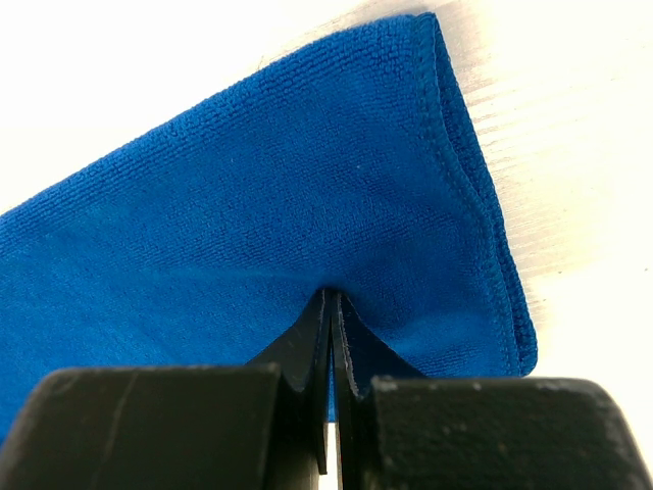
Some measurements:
From the camera's viewpoint, the farther of the spot at (x=18, y=157) and the spot at (x=597, y=19) is the spot at (x=18, y=157).
From where the picture was taken, the spot at (x=408, y=141) is about 4.1 in away.
Out of the spot at (x=102, y=372) and the spot at (x=107, y=293), the one further from the camera is the spot at (x=107, y=293).
Going straight from the spot at (x=18, y=157) to the spot at (x=597, y=19) covers 7.0 in.
